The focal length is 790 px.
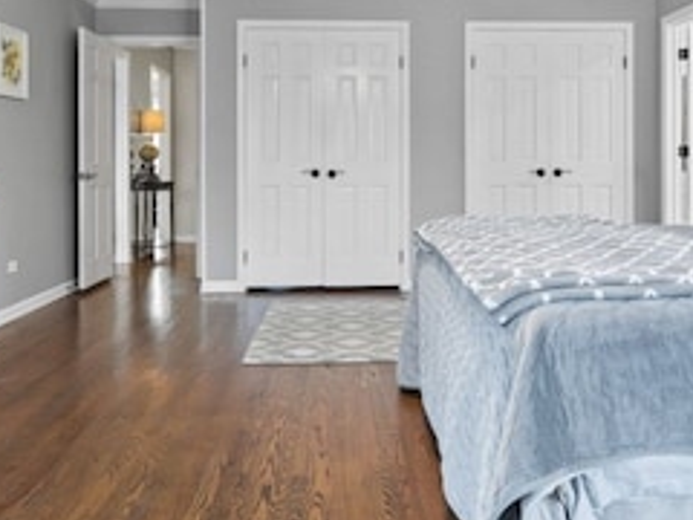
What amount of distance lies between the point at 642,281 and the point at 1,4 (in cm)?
449

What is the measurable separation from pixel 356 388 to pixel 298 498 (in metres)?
1.11

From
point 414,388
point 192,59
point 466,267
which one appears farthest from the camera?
point 192,59

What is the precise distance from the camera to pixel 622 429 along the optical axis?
1.33 meters

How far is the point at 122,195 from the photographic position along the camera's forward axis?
7461 mm

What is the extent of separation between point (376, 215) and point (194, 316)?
65.5 inches

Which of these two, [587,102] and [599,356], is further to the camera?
[587,102]

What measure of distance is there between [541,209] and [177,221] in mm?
4897

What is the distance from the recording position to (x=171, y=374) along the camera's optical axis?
3.71m

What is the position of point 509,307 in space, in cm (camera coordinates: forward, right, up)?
(147, 30, -8)

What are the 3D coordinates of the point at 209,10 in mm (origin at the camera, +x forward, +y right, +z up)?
(5792, -1022, 1884)

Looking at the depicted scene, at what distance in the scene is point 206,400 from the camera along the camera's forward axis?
3307 millimetres

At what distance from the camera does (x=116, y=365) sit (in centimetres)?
387

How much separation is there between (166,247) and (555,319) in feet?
26.3

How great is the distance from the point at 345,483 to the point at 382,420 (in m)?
0.60

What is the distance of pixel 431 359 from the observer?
2.69 meters

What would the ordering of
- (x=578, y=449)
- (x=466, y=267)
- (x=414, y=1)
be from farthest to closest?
(x=414, y=1) > (x=466, y=267) > (x=578, y=449)

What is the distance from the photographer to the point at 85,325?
4.84 meters

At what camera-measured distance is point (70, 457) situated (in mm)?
2691

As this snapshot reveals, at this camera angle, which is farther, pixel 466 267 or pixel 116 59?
pixel 116 59

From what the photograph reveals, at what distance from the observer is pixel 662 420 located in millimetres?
1335

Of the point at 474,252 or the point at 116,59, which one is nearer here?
the point at 474,252

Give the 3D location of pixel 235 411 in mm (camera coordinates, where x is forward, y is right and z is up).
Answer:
(3148, -423, -569)
